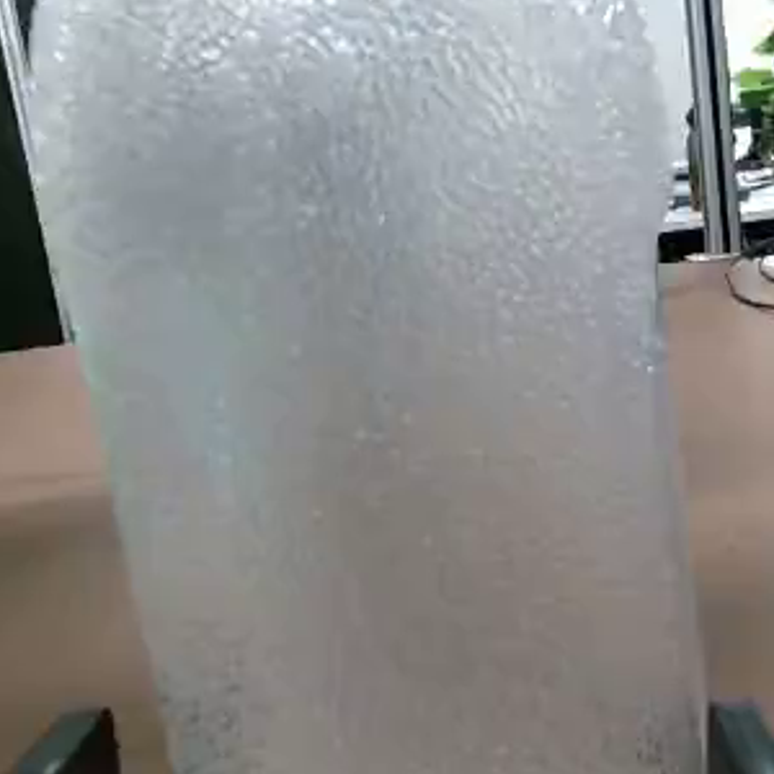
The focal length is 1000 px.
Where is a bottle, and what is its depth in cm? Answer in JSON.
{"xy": [354, 179], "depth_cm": 11.4}
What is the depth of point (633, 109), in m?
0.13
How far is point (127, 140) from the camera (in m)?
0.12
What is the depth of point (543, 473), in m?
0.12
